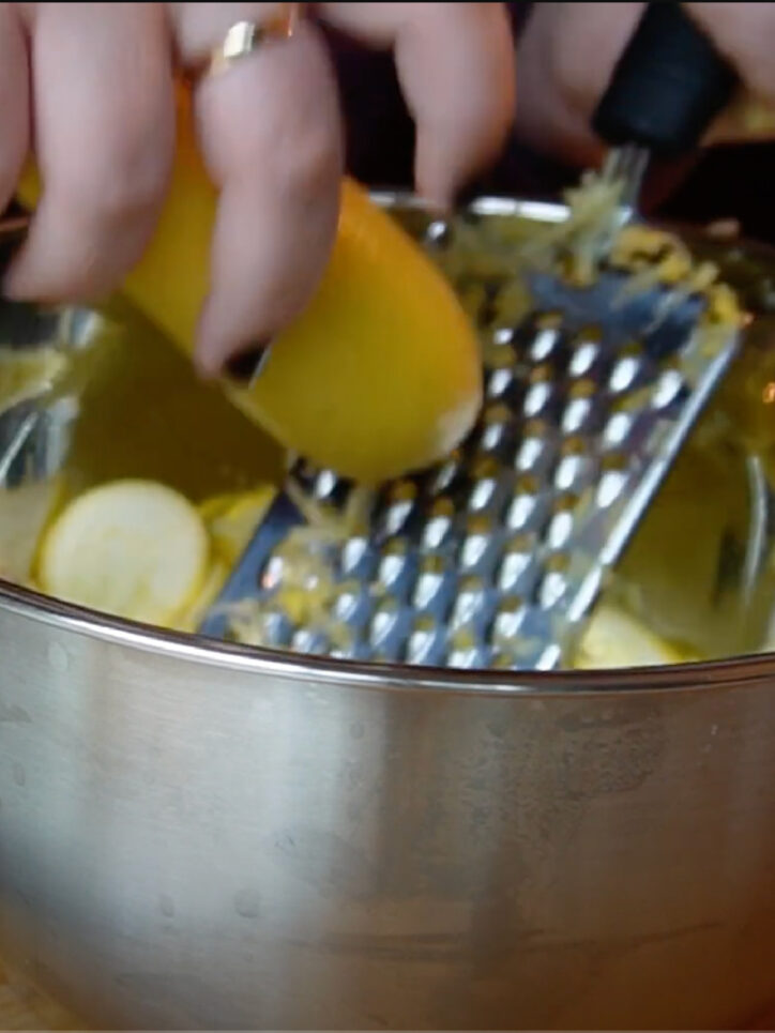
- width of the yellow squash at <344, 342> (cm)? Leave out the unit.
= 4.2
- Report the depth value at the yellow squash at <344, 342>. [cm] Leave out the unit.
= 36.8
